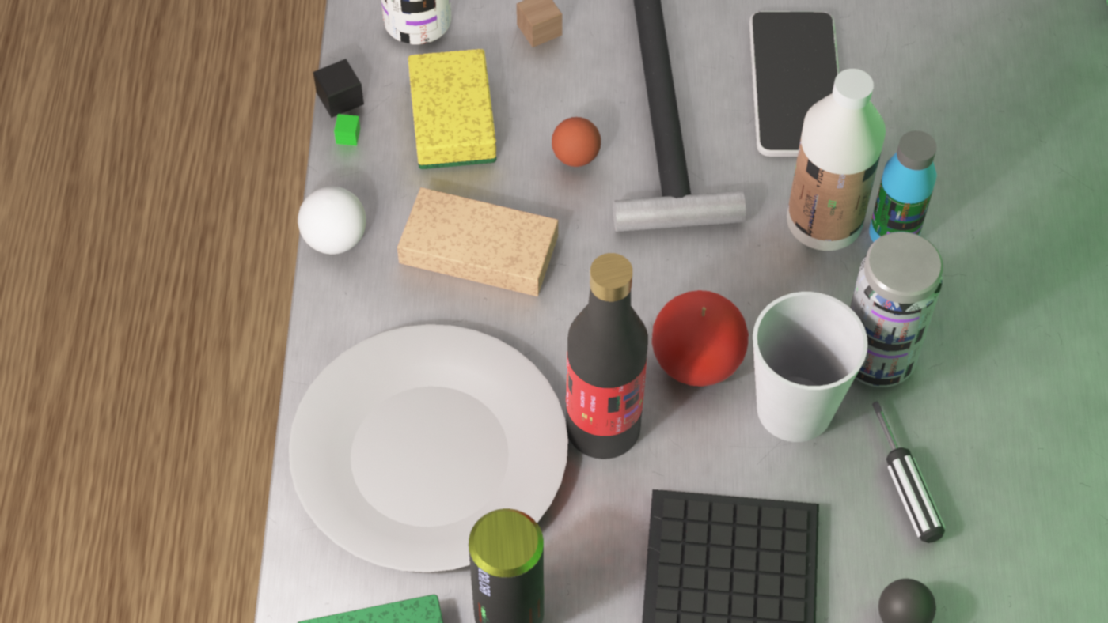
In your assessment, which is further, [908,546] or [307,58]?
[307,58]

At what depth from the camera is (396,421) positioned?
1.56 metres

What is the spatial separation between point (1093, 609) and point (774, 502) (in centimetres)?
25.4

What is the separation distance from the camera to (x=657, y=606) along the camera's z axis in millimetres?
1466

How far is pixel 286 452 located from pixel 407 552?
138mm

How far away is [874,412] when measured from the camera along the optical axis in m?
1.57

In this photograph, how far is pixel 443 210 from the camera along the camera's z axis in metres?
1.64

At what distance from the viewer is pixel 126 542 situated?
2.36 m

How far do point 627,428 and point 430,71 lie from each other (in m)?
0.40

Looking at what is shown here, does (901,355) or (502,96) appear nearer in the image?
(901,355)

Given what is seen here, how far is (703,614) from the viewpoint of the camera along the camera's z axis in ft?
4.81

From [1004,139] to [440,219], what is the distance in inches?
19.83

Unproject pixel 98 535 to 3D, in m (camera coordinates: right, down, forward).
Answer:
(-0.553, 0.272, 2.367)

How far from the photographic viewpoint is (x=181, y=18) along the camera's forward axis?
2791 mm

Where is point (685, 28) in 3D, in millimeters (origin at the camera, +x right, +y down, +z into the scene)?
(120, -259, 1781)

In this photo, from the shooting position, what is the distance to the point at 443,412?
156.7 centimetres

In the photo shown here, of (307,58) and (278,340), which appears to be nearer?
(278,340)
